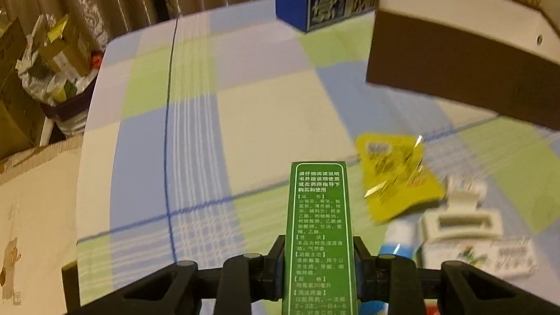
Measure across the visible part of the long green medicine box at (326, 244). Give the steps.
Real span ≈ 2.8 cm
Endpoints: (285, 244), (353, 244)
Span in pixels = 353 - 285 = 68 px
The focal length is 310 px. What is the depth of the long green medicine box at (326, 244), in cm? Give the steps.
Depth = focal length · real span / span in pixels = 310 · 2.8 / 68 = 12.8 cm
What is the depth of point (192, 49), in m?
0.464
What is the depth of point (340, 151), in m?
0.348
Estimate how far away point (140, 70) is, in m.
0.427
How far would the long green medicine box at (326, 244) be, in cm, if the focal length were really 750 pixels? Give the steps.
Depth = focal length · real span / span in pixels = 750 · 2.8 / 68 = 30.9 cm
